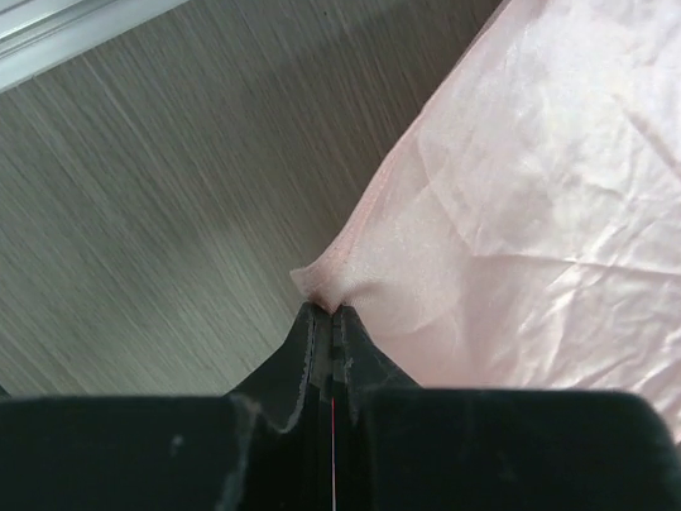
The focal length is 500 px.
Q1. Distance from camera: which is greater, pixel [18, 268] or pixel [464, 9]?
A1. Pixel [464, 9], it's more distant.

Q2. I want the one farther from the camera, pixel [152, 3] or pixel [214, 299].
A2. Pixel [214, 299], it's more distant.

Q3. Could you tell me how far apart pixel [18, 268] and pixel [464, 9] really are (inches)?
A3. Best guess: 11.9 inches.

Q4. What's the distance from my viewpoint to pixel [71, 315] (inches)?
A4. It's 10.8 inches away.

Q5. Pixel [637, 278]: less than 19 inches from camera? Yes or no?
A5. Yes

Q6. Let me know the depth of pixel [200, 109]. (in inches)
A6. Somewhere near 10.8 inches.

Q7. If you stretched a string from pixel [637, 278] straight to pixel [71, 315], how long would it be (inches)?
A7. Roughly 14.8 inches in a straight line.

